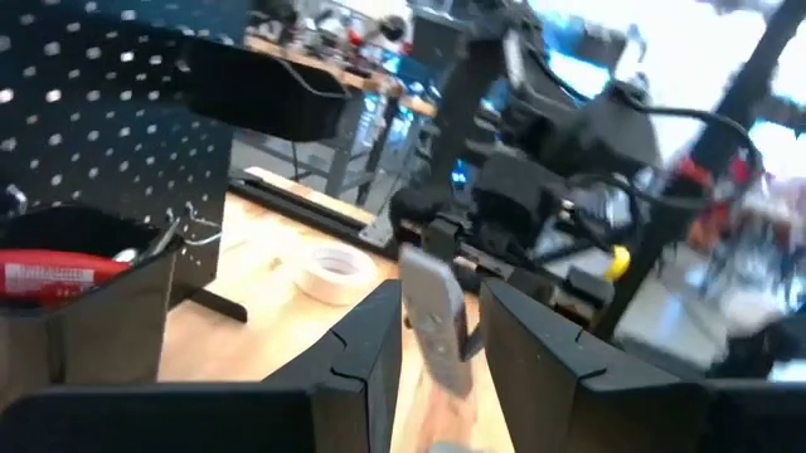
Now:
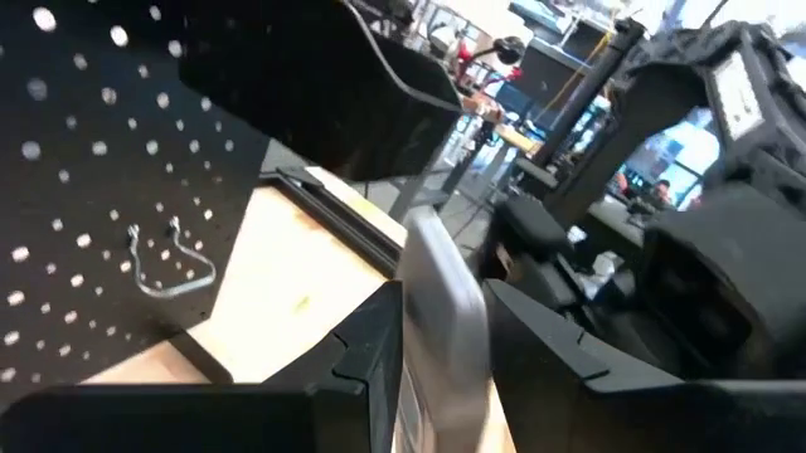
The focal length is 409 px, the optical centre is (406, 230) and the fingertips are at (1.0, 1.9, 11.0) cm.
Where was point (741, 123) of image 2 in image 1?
[513, 79]
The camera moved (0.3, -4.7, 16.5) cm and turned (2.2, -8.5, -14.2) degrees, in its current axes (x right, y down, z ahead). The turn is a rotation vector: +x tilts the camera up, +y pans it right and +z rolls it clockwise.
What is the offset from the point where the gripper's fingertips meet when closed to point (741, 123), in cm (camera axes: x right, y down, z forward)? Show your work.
Same point in image 1: (513, 79)
Lens distortion: small
Without the rotation = (513, 79) rotated by (-2.2, 8.5, 14.2) degrees = (613, 128)
Disparity in x = 613 - 741 = -128 px
Pixels from centre = 613 - 406 = 207 px
Depth = (focal length · move right - pixels from centre · move ahead) / disparity = (409 · 0.3 - 207 · 16.5) / (-128) = (122.7 - 3415.5) / (-128) = -3292.8 / (-128) = 25.7 cm
Right of the camera ≈ 21.3 cm
Down from the camera ≈ -6.8 cm
From the fingertips = (right, down, depth) - fingertips = (21.3, -6.8, 25.7) - (1.0, 1.9, 11.0) = (20.3, -8.7, 14.7) cm
Is that point where the fingertips would close? no
